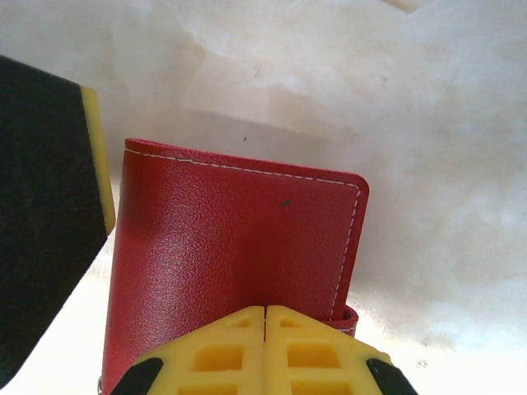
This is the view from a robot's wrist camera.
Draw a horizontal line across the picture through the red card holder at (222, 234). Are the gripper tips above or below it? In the picture, the gripper tips are below the red card holder at (222, 234).
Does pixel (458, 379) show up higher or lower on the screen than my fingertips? In the camera image, pixel (458, 379) appears lower than the fingertips.
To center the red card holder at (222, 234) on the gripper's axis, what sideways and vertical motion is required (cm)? You'd move 1.2 centimeters left and 2.3 centimeters up.
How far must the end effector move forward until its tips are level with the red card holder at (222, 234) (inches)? Estimated 0.4 inches.
